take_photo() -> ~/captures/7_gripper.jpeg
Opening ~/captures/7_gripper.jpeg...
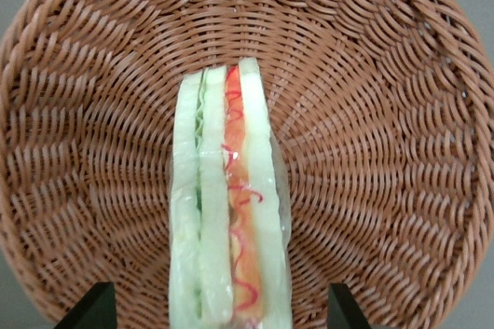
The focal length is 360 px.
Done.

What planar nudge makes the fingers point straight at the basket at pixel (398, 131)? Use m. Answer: Just 0.109 m to the right and 0.067 m up.
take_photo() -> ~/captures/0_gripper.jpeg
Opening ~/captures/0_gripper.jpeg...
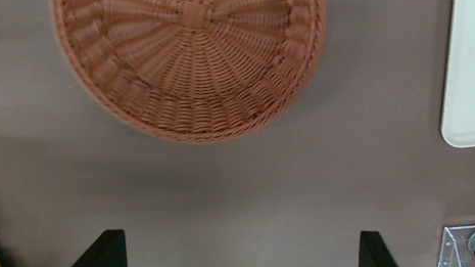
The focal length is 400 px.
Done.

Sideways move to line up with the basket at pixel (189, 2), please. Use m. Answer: Roughly 0.086 m to the left.
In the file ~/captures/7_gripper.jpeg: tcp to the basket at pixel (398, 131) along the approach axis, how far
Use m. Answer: That'd be 0.085 m.
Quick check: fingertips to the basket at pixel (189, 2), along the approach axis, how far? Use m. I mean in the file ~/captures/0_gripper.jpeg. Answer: Something like 0.322 m.
